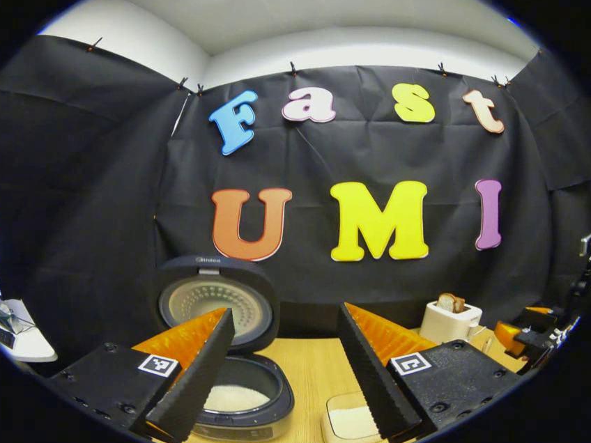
Operator: Let me know the depth of the spot at x=431, y=173.
Robot: around 635 mm
Operator: what depth is the spot at x=248, y=122 at
Robot: around 833 mm
Operator: Out of the spot at x=260, y=339 and the spot at x=309, y=164, which one is the farther away?
Robot: the spot at x=309, y=164
Operator: The spot at x=240, y=75 and the spot at x=191, y=154: which is further from the camera?
Robot: the spot at x=240, y=75
Operator: Give me the range from the camera to the spot at x=224, y=302.
Robot: around 304 mm
Operator: Q: distance between the spot at x=309, y=164 and the spot at x=191, y=154?
Robot: around 522 mm
